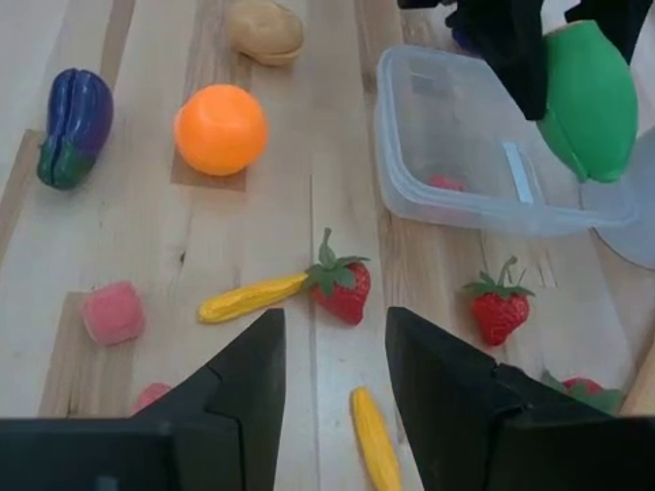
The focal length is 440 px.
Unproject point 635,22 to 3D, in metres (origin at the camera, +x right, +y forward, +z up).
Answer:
(0.177, 0.268, 0.129)

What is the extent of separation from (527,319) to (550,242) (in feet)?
0.23

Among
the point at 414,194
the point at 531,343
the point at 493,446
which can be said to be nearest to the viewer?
the point at 493,446

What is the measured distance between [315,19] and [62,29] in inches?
7.69

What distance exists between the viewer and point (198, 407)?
0.195 ft

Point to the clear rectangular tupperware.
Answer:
(475, 150)

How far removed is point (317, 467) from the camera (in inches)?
8.65

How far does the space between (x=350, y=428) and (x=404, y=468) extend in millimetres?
35

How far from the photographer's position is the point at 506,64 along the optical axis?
26.3 cm

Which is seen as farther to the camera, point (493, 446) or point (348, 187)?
point (348, 187)

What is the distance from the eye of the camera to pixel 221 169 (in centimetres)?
26.0

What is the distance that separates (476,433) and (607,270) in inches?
13.00

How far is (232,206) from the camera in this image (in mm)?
271

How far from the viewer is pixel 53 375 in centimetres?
20.1

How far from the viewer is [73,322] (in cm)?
21.4

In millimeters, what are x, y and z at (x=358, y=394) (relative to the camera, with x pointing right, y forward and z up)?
(16, 238, -80)

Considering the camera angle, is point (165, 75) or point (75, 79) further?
point (165, 75)

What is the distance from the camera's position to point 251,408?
63 mm
